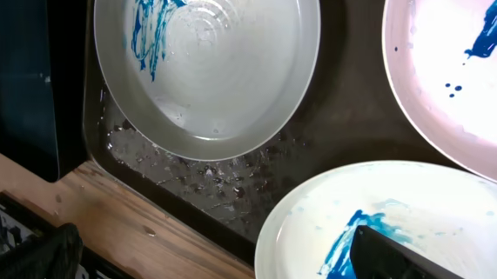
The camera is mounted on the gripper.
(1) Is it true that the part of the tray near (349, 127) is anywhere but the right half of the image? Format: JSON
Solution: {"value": "no"}
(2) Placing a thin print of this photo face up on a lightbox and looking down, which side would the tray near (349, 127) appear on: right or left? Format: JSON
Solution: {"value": "right"}
